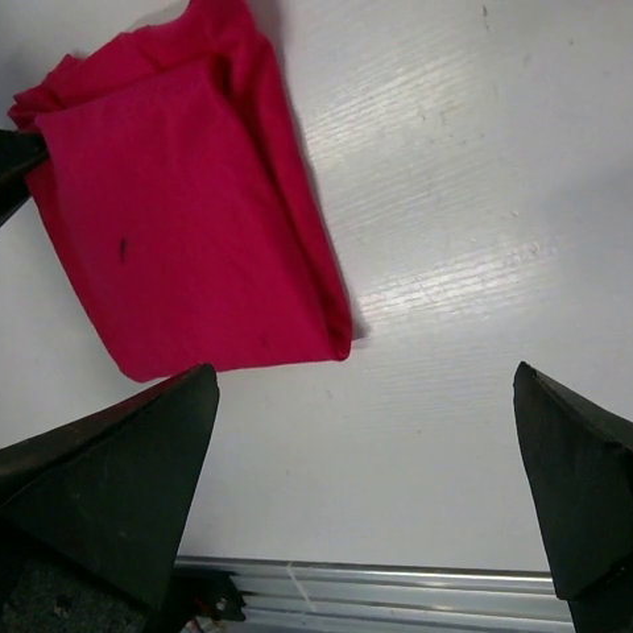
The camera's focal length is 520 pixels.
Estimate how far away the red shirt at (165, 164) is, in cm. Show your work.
True span: about 23.3 cm
Endpoints: (126, 33), (226, 369)
Span in the image = sqrt((226 - 126)^2 + (369 - 33)^2) = 351 px
Depth = focal length * true span / span in the image = 520 * 23.3 / 351 = 34.5 cm
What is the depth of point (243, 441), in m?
0.467
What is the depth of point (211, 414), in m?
0.147
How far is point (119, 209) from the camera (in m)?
0.359
